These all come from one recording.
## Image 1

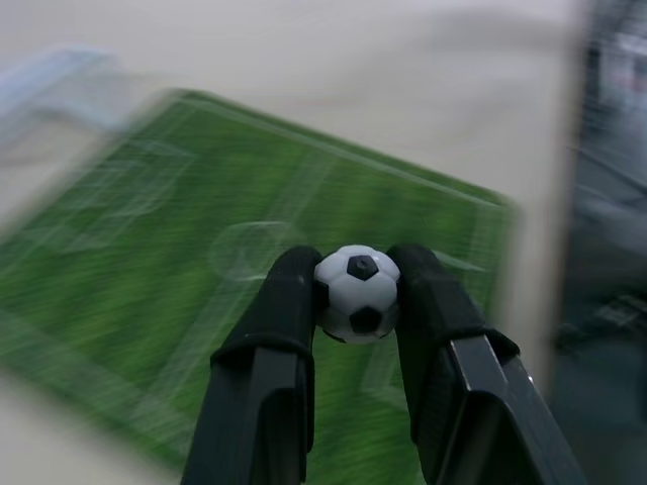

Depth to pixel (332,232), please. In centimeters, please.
21
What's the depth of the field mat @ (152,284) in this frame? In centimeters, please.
19
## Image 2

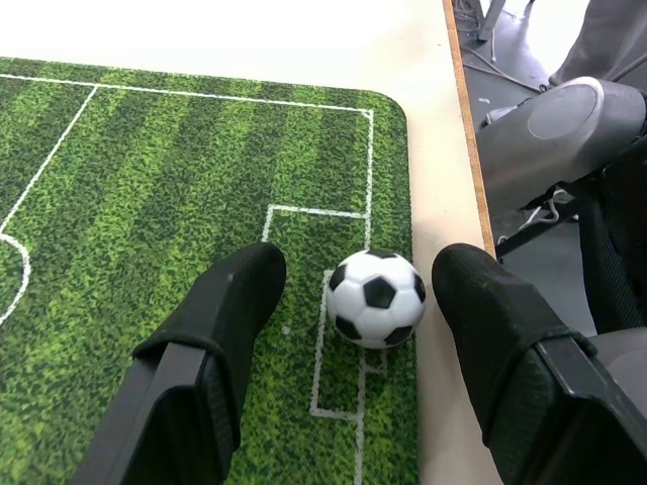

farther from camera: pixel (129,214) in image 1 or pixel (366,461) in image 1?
pixel (129,214) in image 1
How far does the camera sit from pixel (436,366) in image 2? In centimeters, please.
10
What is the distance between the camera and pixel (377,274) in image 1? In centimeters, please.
8
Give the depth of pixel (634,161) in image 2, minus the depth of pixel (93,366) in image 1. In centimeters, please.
13
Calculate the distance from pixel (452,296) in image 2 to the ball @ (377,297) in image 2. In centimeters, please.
2
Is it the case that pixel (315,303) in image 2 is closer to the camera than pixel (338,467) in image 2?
No.
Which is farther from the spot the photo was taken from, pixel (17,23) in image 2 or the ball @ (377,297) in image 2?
pixel (17,23) in image 2
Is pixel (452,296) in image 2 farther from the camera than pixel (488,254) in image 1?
No.
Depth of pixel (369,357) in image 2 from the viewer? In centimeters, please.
10
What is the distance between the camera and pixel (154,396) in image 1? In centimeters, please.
16
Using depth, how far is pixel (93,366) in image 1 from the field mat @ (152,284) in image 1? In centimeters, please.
4
